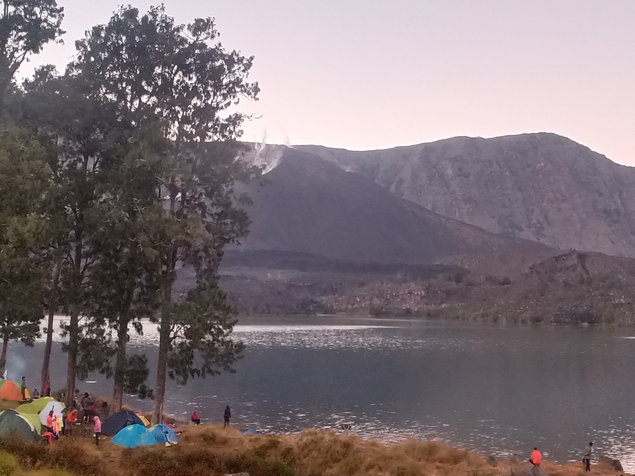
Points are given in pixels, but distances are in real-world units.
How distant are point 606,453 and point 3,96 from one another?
156 feet

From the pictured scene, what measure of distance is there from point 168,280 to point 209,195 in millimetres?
5750

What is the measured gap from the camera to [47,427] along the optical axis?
42775mm

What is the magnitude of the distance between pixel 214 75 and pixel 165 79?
3027 millimetres

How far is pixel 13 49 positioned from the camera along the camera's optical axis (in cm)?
5295

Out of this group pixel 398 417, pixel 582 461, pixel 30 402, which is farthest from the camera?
pixel 398 417

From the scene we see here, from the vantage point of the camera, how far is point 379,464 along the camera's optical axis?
4658 cm

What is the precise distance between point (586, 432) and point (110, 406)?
3855 cm

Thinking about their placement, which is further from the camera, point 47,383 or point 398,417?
point 398,417

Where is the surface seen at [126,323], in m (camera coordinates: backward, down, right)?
(-54.07, 5.25, -11.78)

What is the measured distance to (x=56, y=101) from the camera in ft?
165

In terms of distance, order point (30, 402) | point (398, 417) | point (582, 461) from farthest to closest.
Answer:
point (398, 417), point (582, 461), point (30, 402)

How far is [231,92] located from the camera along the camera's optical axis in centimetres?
5314

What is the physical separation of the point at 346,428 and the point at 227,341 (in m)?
21.9

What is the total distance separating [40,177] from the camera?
43323 mm

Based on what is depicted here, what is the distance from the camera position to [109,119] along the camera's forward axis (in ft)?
168

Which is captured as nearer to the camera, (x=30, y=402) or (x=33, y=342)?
(x=30, y=402)

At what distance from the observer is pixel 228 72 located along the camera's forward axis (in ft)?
174

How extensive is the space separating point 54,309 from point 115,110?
12282 millimetres

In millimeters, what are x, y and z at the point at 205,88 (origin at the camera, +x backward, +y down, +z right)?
(-52708, -9369, -6948)

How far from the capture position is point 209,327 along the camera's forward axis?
49993 mm

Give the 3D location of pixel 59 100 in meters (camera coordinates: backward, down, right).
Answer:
(-50.39, -8.12, -15.05)

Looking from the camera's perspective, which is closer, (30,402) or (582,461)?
(30,402)
